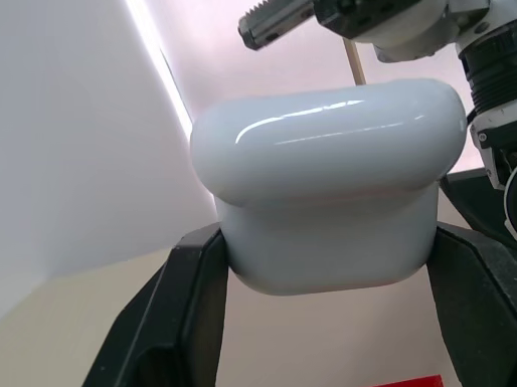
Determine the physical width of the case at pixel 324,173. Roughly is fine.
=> 5 centimetres.
